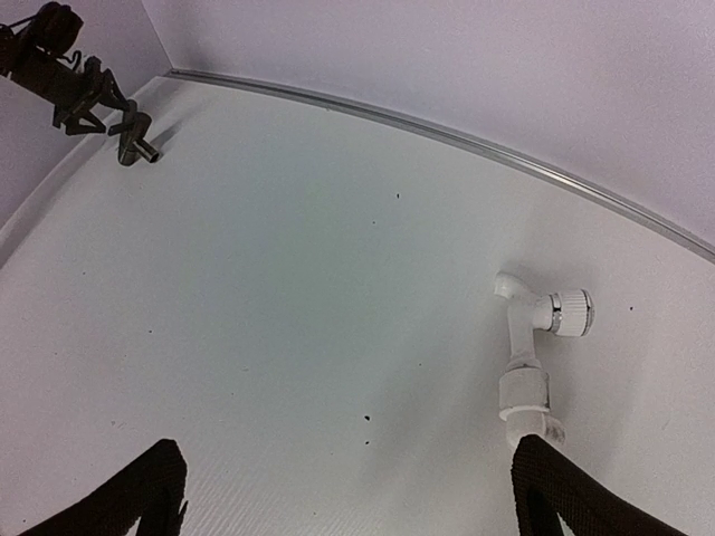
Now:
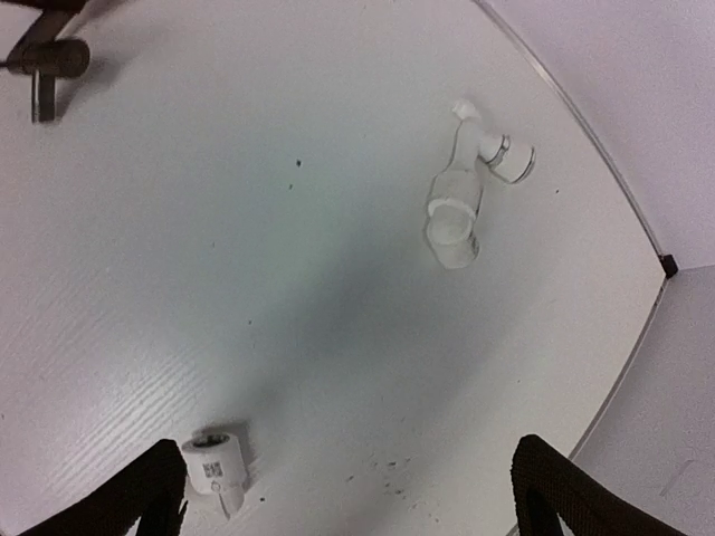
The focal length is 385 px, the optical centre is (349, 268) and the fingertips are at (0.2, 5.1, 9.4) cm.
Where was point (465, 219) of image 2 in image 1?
[537, 416]
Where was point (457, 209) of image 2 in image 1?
[526, 411]
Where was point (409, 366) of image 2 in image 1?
out of view
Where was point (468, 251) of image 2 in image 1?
[553, 442]
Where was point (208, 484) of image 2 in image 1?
out of view
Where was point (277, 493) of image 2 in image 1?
out of view
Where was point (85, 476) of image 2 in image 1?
out of view
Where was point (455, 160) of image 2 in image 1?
[512, 352]
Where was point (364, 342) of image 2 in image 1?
out of view
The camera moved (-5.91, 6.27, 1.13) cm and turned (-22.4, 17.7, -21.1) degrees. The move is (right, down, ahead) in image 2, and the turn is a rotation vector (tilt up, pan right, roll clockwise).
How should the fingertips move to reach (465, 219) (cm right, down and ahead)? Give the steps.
Match in image 1: (537, 416)
Lens distortion: too large to triangulate
Depth by eye ≈ 25.9 cm
Right of the camera ≈ 8.1 cm
Down from the camera ≈ -3.5 cm
From the fingertips = (right, down, depth) − fingertips = (8.1, -3.5, 25.9) − (0.2, 5.1, 9.4) = (7.9, -8.6, 16.5) cm
Between the fingers? no
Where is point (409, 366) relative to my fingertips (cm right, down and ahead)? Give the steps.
Match in image 1: out of view, so can't triangulate
Depth by eye ≈ 27.9 cm
Right of the camera ≈ 4.5 cm
Down from the camera ≈ 7.3 cm
From the fingertips = (right, down, depth) − fingertips = (4.5, 7.3, 27.9) − (0.2, 5.1, 9.4) = (4.3, 2.2, 18.5) cm
Between the fingers? no
